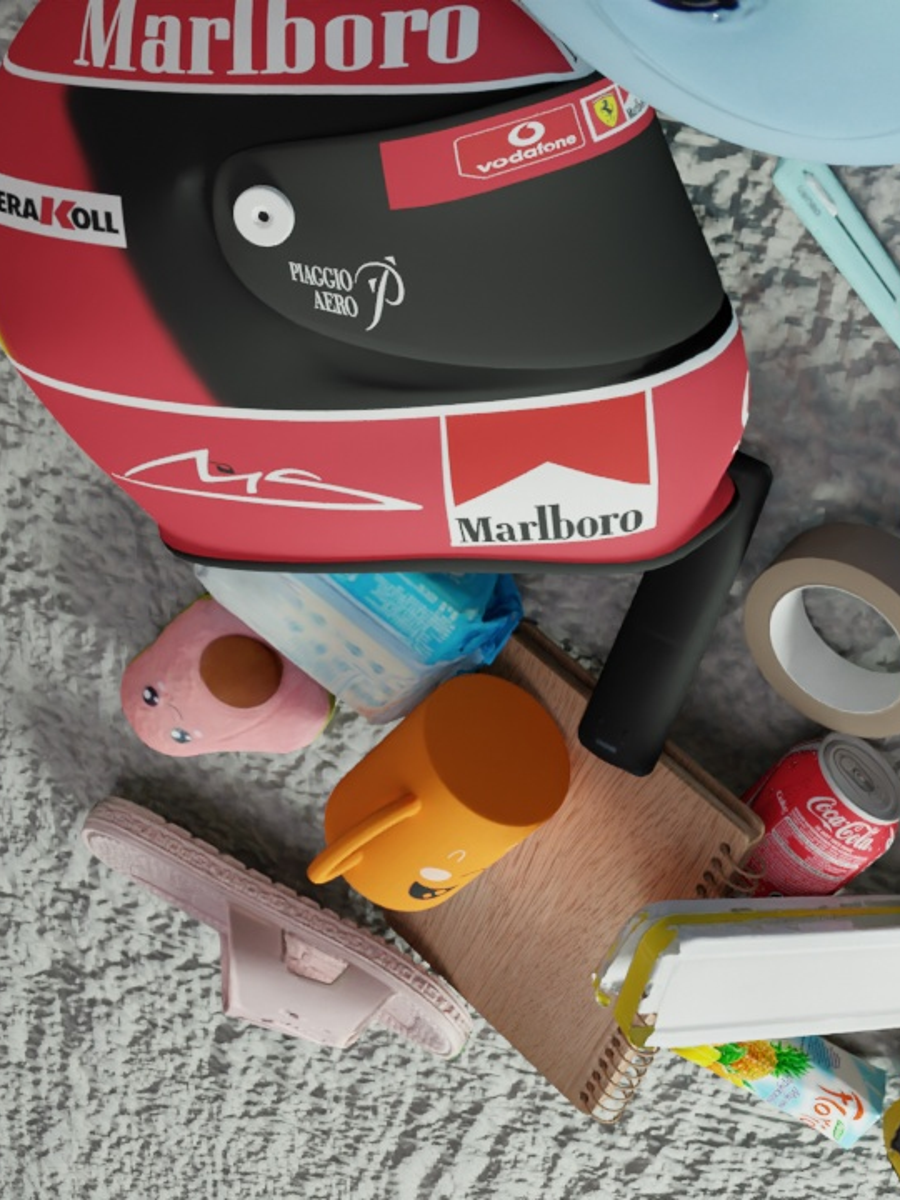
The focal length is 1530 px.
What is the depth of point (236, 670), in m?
0.735
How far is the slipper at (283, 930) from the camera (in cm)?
82.4
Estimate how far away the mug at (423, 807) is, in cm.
69.7
